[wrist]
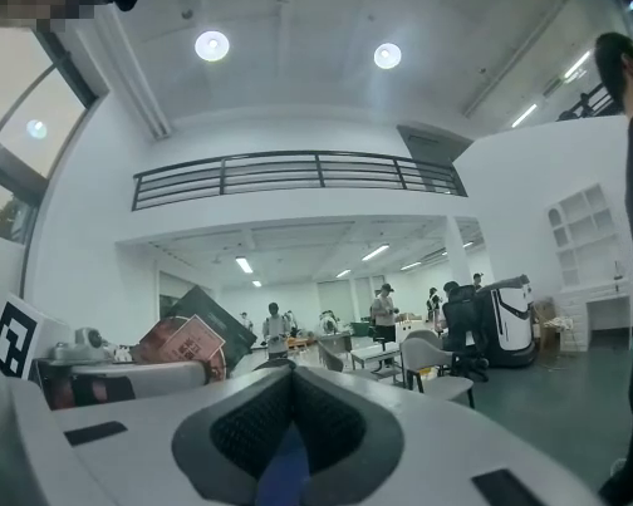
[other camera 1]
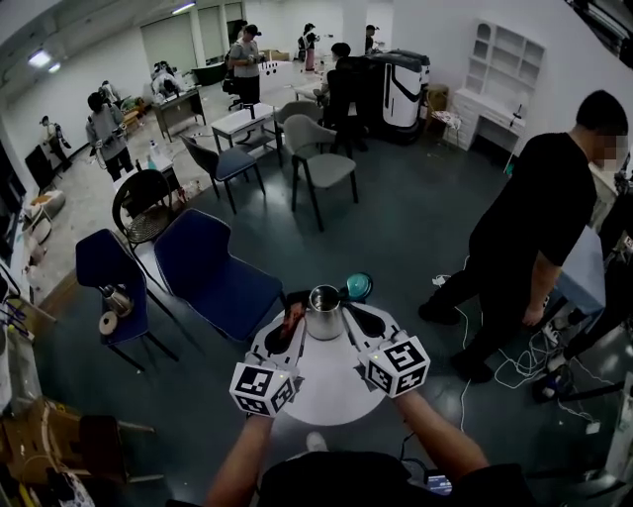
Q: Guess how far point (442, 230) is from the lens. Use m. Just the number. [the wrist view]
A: 3.44
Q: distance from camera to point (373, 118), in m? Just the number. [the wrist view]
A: 4.17
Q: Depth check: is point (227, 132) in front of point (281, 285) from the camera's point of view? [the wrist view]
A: Yes
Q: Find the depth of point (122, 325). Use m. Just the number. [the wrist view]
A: 1.86
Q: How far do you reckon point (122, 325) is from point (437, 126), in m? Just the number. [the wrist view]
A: 8.23
